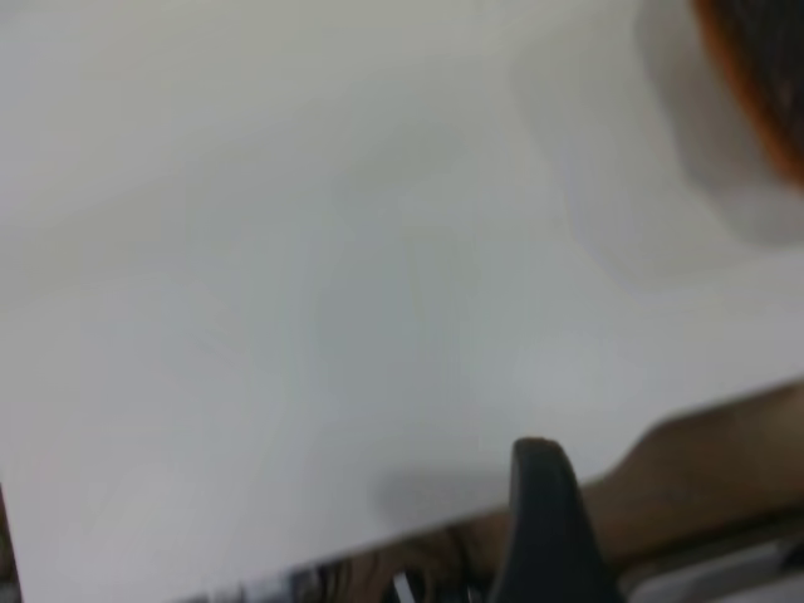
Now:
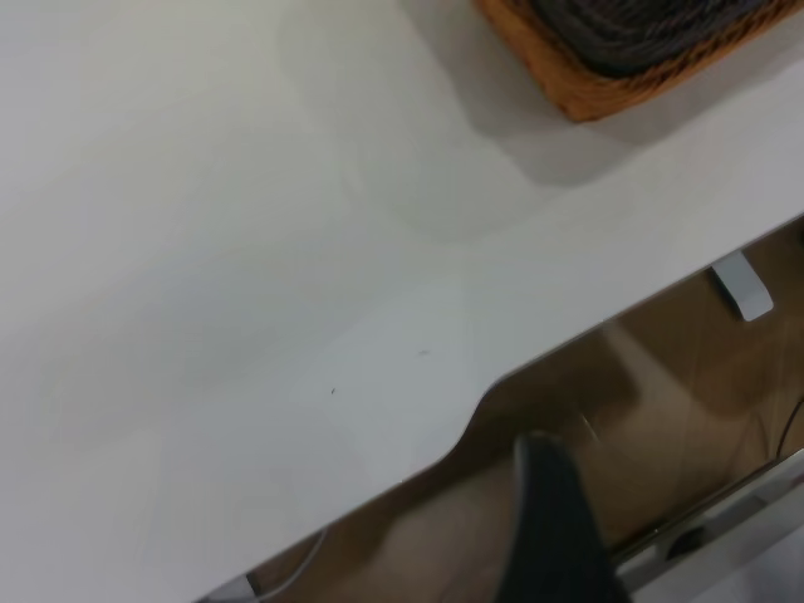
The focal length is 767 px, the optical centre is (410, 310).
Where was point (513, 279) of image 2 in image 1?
[698, 335]
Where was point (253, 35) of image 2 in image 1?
[491, 61]
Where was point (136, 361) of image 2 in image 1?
[352, 351]
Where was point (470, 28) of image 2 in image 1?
[704, 74]
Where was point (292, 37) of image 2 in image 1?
[527, 66]
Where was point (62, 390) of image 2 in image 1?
[292, 365]
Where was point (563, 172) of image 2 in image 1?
[770, 236]
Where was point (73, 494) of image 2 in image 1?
[292, 452]
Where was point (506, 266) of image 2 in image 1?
[694, 322]
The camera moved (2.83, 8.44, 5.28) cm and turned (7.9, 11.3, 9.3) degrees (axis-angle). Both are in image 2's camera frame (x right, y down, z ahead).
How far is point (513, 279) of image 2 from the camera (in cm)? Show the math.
Same point in image 1: (698, 335)
Lens distortion: small
With the camera's turn undone = (698, 335) rotated by (-7.9, -11.3, -9.3) degrees = (546, 404)
Disparity in y = 404 − 279 = 125 px
Pixels from centre = 404 − 310 = 94 px
Depth = (focal length × move down − pixels from centre × move ahead) / disparity = (767 × 8.44 − 94 × 5.28) / 125 = (6473.48 − 496.32) / 125 = 5977.16 / 125 = 47.8 cm
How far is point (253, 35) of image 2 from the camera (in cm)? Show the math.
Same point in image 1: (491, 61)
Lens distortion: small
With the camera's turn undone = (491, 61) rotated by (-7.9, -11.3, -9.3) degrees = (308, 175)
Disparity in y = 175 − 35 = 140 px
Pixels from centre = 175 − 310 = -135 px
Depth = (focal length × move down − pixels from centre × move ahead) / disparity = (767 × 8.44 − (-135) × 5.28) / 140 = (6473.48 − (-712.8)) / 140 = 7186.28 / 140 = 51.3 cm
